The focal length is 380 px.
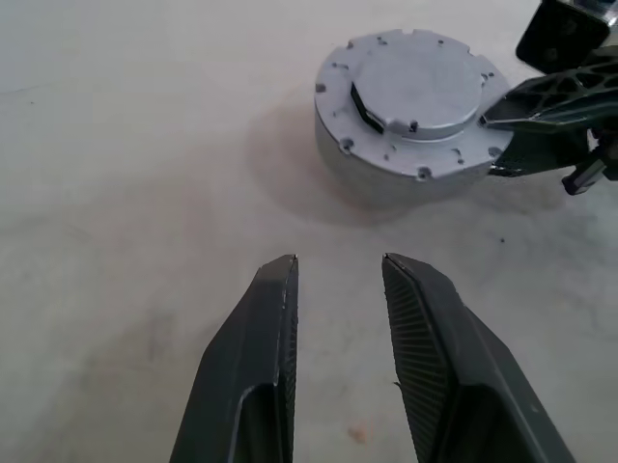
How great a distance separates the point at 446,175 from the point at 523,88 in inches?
2.39

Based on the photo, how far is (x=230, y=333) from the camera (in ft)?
0.222

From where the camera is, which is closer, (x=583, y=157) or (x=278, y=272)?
(x=278, y=272)

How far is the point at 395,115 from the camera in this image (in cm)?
15.5

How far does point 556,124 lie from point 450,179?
0.049 m

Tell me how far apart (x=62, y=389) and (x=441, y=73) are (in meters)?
0.200

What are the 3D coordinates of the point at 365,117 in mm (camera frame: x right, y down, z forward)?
(23, -48, 159)

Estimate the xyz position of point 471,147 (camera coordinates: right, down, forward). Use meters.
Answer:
(0.067, -0.035, 0.158)

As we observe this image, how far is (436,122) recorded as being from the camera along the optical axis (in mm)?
153

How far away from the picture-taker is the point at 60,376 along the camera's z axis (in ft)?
0.459

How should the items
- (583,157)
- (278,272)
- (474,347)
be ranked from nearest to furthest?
(474,347) → (278,272) → (583,157)

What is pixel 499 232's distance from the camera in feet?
0.715

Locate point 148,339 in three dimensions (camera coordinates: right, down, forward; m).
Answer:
(-0.066, 0.044, 0.154)

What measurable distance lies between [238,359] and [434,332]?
1.30 inches

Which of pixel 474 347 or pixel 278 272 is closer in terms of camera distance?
pixel 474 347

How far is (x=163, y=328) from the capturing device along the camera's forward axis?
157mm

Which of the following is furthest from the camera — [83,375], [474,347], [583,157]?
[583,157]

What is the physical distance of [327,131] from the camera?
160 millimetres

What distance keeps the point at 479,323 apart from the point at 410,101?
0.116m

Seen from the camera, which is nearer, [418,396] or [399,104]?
[418,396]

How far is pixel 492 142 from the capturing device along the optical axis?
0.159m

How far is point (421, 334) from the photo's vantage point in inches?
2.71
